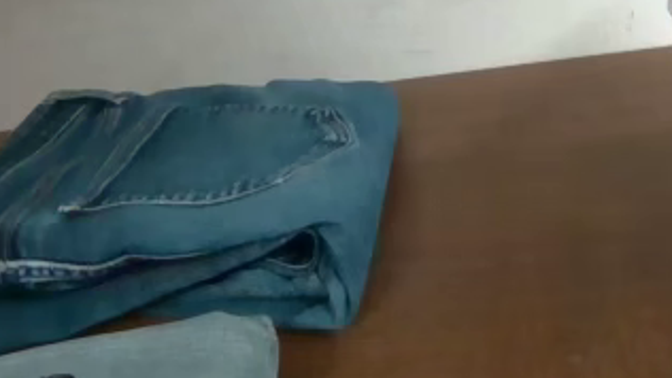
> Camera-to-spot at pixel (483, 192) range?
It's about 444 millimeters away.
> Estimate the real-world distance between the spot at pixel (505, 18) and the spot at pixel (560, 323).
Roughly 337 millimeters.
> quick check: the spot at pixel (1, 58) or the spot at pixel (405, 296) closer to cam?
the spot at pixel (405, 296)
